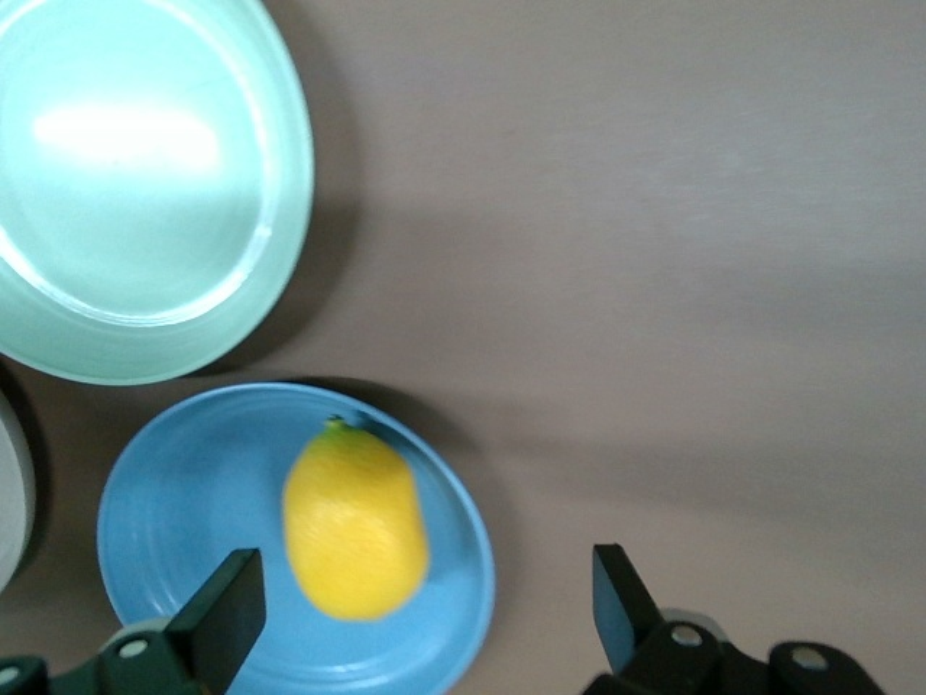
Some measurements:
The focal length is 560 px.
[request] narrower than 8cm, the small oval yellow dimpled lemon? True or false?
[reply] true
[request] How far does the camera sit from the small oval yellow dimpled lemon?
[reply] 23.0cm
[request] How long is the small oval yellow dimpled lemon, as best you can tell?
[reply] 8.9cm
